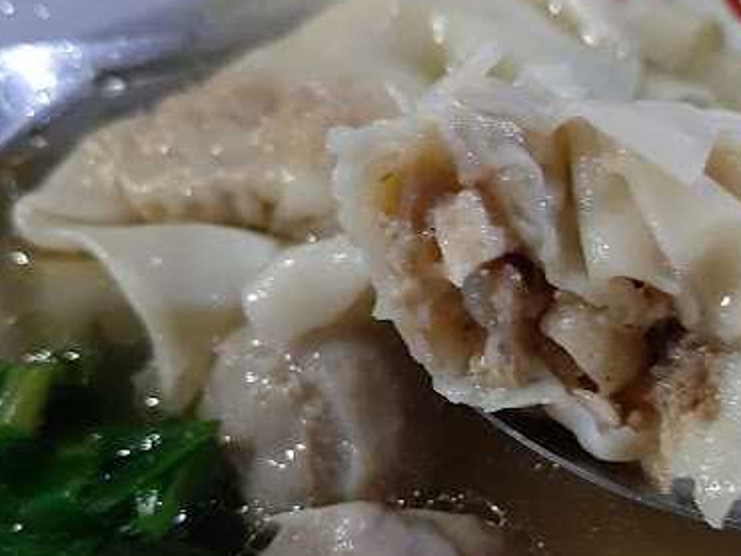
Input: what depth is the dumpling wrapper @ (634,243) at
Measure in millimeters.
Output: It's 187 mm away.
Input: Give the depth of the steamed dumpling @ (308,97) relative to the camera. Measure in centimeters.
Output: Roughly 24 cm from the viewpoint.
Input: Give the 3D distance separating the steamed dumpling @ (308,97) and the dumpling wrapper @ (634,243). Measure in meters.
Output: Looks like 0.07 m.
